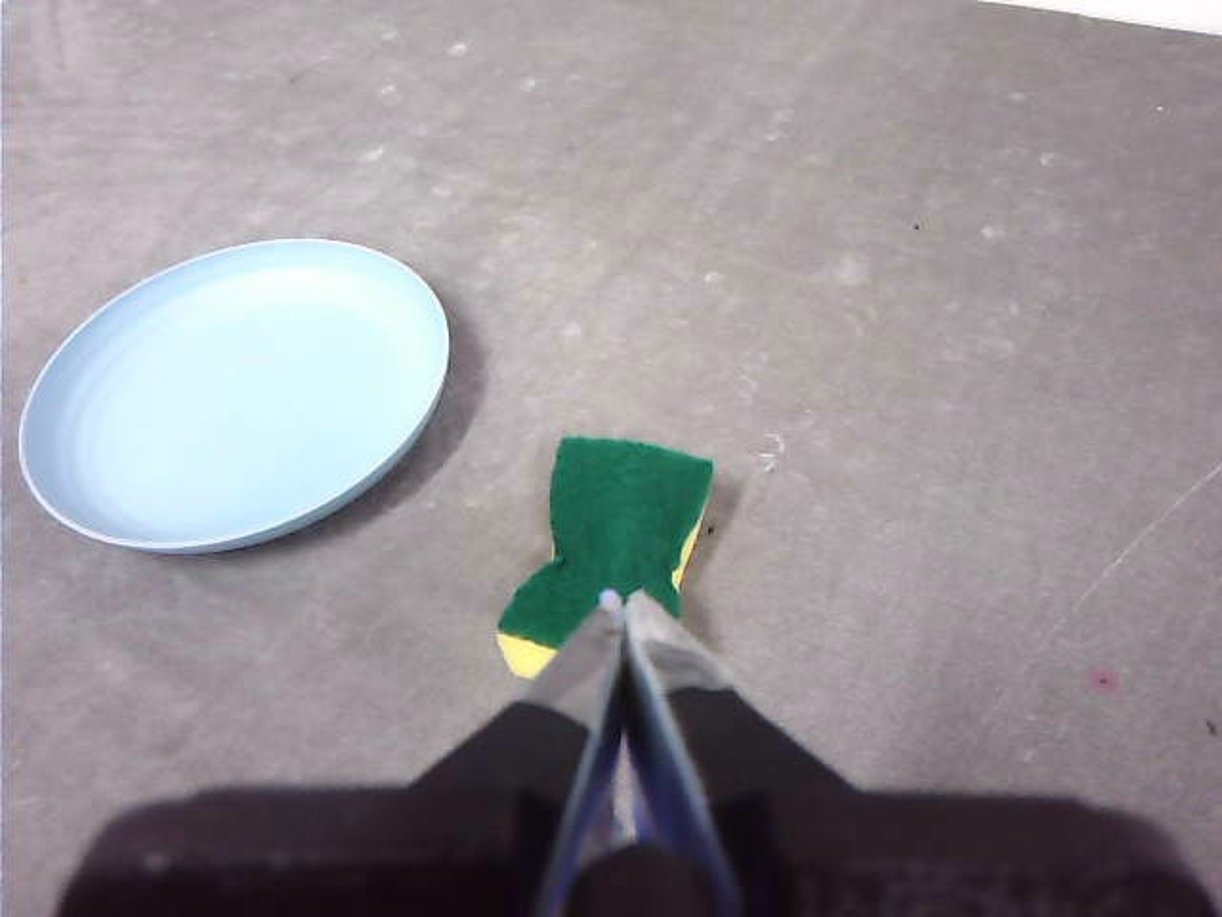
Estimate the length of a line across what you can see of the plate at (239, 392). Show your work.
Actual size: about 20.1 cm
Opposite edges: (22, 469), (448, 327)
Apparent size = sqrt((448 - 22)^2 + (469 - 327)^2) = 449 px
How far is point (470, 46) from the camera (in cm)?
66.1
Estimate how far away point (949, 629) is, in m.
0.341
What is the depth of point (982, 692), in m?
0.324
